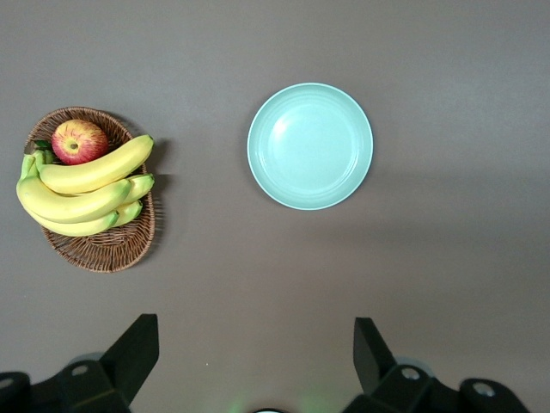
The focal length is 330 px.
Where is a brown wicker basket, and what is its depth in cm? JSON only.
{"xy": [109, 251], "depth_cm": 59.5}
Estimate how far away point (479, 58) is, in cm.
51.1
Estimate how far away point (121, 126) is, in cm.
51.9
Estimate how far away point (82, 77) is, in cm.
53.8
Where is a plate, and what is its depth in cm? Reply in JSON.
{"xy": [310, 133], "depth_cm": 54.2}
